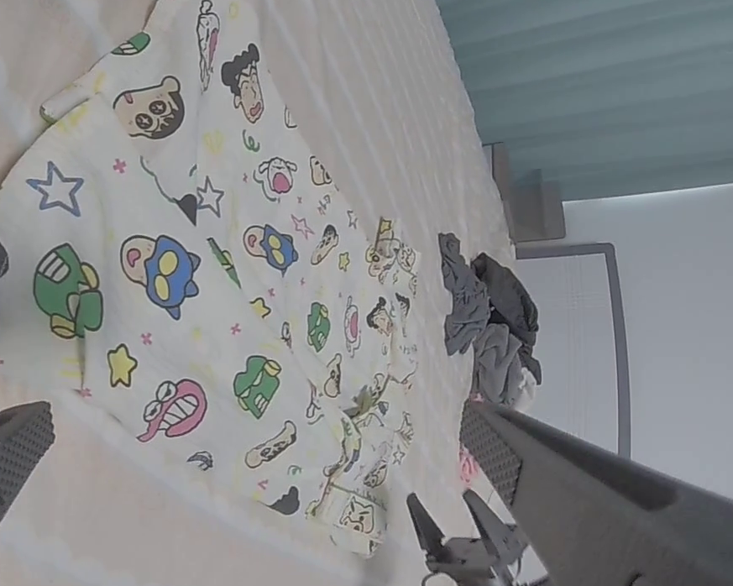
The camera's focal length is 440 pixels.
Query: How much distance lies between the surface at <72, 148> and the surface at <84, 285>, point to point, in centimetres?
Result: 6.7 cm
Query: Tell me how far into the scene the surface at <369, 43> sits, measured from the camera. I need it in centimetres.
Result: 59.3 cm
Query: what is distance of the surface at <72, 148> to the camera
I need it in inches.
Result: 6.4 in
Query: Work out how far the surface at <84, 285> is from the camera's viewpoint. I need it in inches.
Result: 6.8 in
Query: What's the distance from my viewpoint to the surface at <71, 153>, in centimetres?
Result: 16.3 cm
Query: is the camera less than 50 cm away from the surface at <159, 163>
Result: yes
